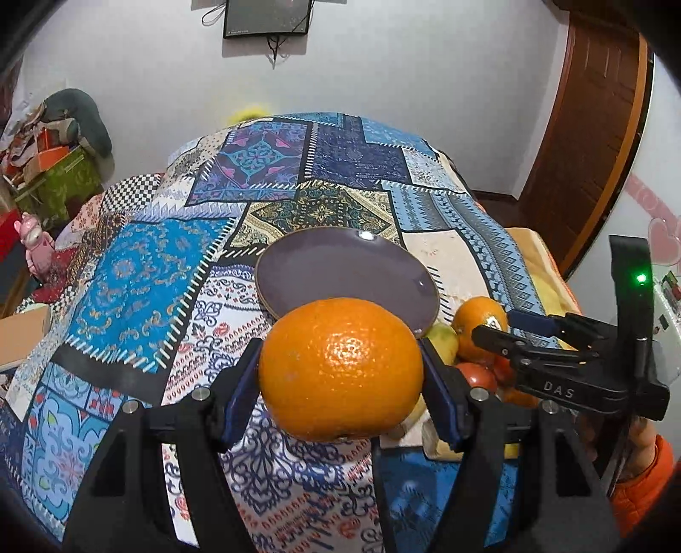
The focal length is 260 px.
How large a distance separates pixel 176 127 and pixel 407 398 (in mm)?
1528

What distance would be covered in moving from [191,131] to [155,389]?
1.395 m

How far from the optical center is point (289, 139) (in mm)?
498

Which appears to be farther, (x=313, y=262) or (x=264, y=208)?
(x=264, y=208)

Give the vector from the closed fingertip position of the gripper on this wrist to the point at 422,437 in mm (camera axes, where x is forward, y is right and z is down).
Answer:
(34, 62, 89)

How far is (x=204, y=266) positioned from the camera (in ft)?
0.895

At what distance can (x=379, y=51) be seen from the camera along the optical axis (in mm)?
994

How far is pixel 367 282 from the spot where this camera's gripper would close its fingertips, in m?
0.169

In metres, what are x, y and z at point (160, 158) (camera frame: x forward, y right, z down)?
(1.095, -1.006, -0.645)

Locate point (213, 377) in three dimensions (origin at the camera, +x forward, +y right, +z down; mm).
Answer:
(175, -99, 80)

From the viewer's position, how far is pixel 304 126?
0.536 m

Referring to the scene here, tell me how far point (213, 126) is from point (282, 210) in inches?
45.34

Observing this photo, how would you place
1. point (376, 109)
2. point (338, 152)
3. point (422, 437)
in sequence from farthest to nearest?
point (376, 109)
point (338, 152)
point (422, 437)

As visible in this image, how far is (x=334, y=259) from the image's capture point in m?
0.315

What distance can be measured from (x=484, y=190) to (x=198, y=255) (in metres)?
2.199

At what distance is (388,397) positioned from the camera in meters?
0.080

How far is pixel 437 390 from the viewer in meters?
0.078

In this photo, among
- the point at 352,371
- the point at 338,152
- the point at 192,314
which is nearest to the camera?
the point at 352,371

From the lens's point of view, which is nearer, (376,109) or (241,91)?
(241,91)

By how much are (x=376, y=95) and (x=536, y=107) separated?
140.9 cm

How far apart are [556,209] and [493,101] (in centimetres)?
93.4

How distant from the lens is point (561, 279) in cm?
31.3

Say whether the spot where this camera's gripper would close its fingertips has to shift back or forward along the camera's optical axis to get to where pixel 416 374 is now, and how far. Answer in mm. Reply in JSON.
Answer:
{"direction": "back", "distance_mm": 42}

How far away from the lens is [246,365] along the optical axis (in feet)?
0.290

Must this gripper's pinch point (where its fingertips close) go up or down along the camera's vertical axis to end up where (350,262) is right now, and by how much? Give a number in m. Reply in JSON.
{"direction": "up", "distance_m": 0.049}

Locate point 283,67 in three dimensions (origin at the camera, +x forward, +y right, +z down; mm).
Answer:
(974, -288, -1022)
